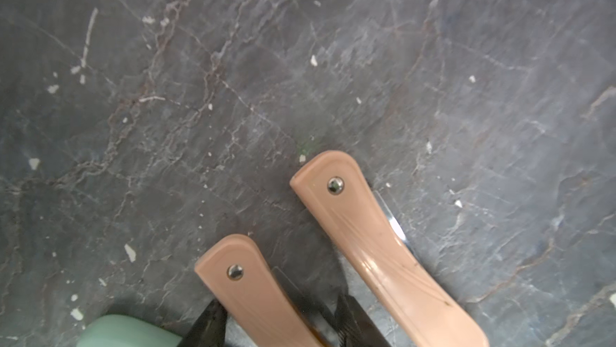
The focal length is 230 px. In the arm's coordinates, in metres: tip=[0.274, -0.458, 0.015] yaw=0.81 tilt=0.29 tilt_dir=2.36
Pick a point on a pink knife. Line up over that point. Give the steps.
Pink knife: pixel (258, 308)
Going straight down, the gripper lands at: (281, 314)
Offset right in the image ≈ -0.007 m
Offset up in the image ≈ 0.011 m
Image right, in the arm's axes = (cos(yaw), sin(yaw)) = (cos(0.81), sin(0.81)) = (0.689, 0.724)
Image up, in the arm's axes = (-sin(yaw), cos(yaw)) = (-0.724, 0.689)
Move = offset right · image right + offset up · image up = -0.007 · (0.689, 0.724) + 0.011 · (-0.724, 0.689) = (-0.013, 0.003) m
New position = tip + move = (0.274, -0.458) + (-0.013, 0.003) = (0.261, -0.455) m
Length of the move = √((-0.013)² + 0.003²) = 0.013 m
Already lined up (within 0.02 m)? 0.013 < 0.02, so yes
